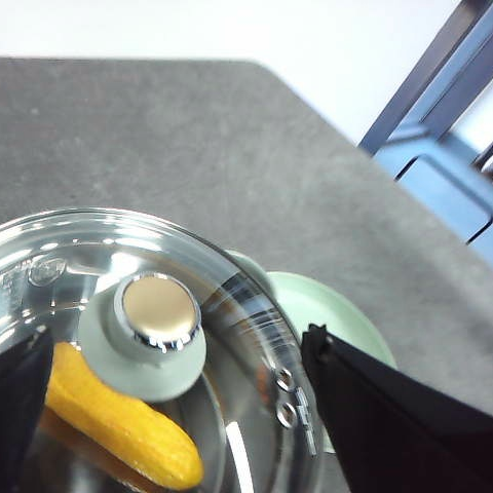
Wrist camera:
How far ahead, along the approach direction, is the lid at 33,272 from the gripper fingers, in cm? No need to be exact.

Approximately 19 centimeters.

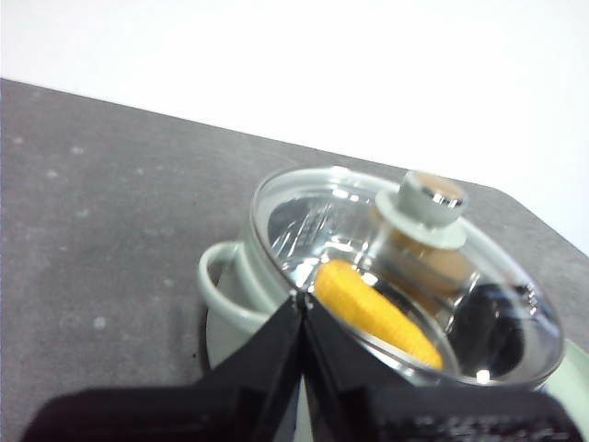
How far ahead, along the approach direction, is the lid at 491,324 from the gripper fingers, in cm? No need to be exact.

Approximately 18 centimeters.

